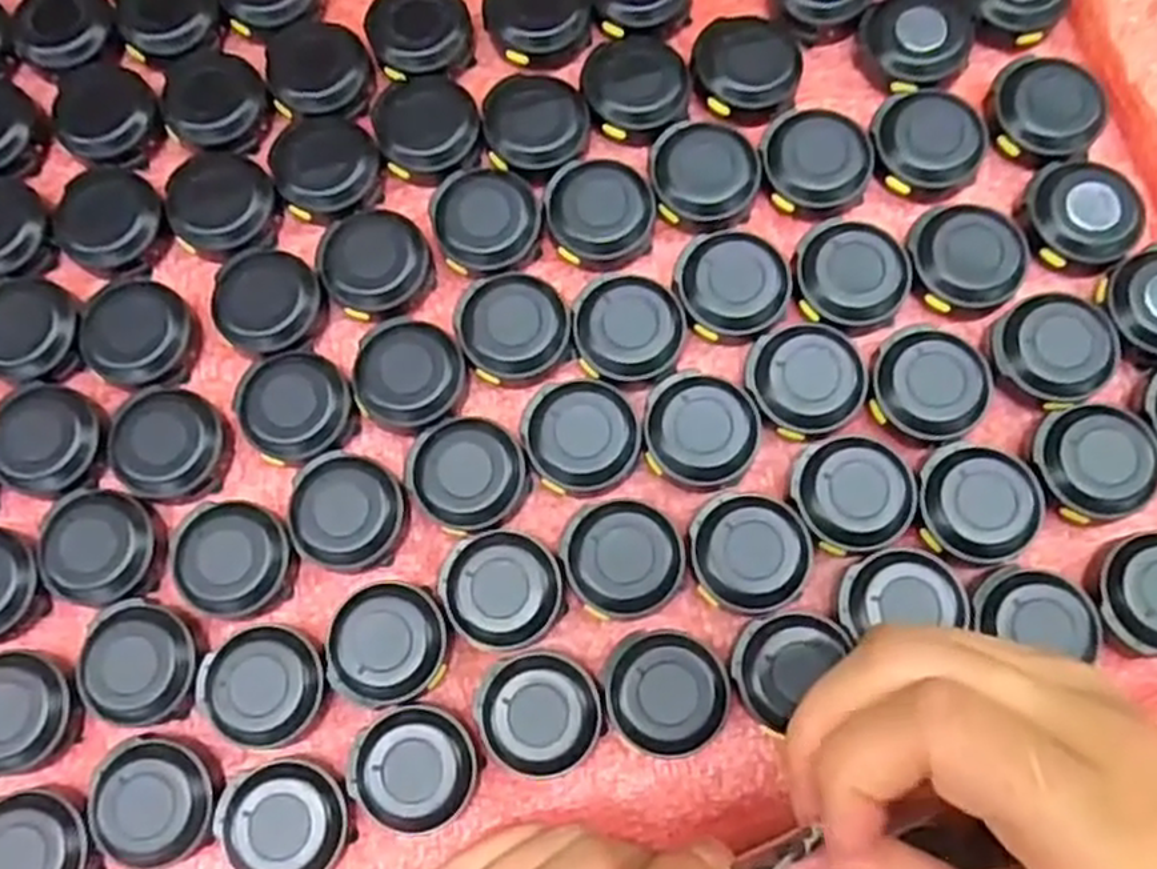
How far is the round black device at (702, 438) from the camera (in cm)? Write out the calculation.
Edge pixels: (642, 426), (761, 426)
Actual span: about 3.0 cm
Span in the image = 761 - 642 = 119 px
Focal length: about 940 px
Distance from the camera = focal length * actual span / span in the image = 940 * 3.0 / 119 = 23.7 cm
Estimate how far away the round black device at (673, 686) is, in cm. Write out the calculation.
Edge pixels: (667, 630), (668, 758)
Actual span: about 3.1 cm
Span in the image = sqrt((668 - 667)^2 + (758 - 630)^2) = 128 px
Distance from the camera = focal length * actual span / span in the image = 940 * 3.1 / 128 = 22.8 cm
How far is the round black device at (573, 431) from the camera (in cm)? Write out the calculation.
Edge pixels: (521, 438), (641, 438)
Actual span: about 3.1 cm
Span in the image = 641 - 521 = 120 px
Distance from the camera = focal length * actual span / span in the image = 940 * 3.1 / 120 = 24.3 cm
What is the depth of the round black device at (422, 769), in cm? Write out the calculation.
Edge pixels: (348, 769), (480, 769)
Actual span: about 3.2 cm
Span in the image = 480 - 348 = 132 px
Distance from the camera = focal length * actual span / span in the image = 940 * 3.2 / 132 = 22.8 cm
